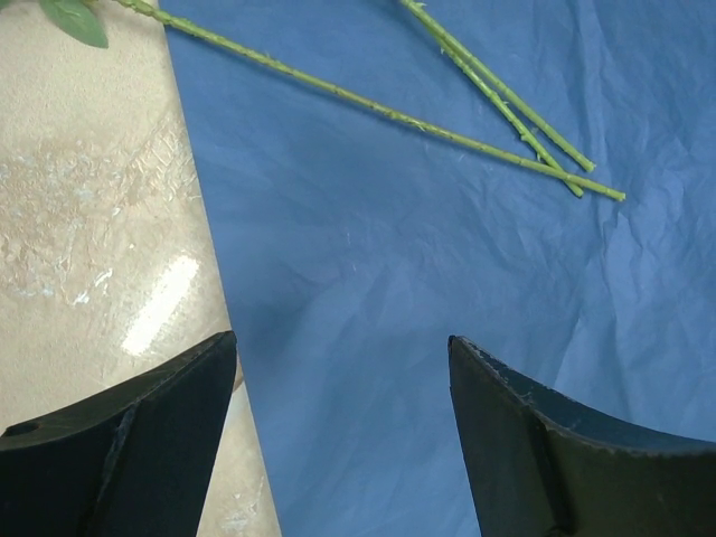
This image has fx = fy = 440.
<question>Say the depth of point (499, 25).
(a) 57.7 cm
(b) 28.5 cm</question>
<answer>b</answer>
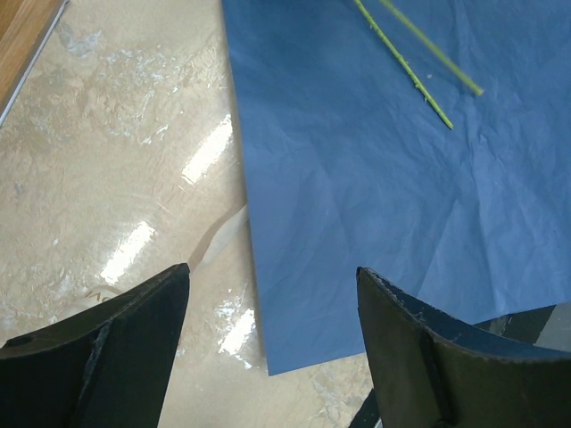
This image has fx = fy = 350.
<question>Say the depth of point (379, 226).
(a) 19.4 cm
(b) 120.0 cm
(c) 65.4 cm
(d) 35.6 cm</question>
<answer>d</answer>
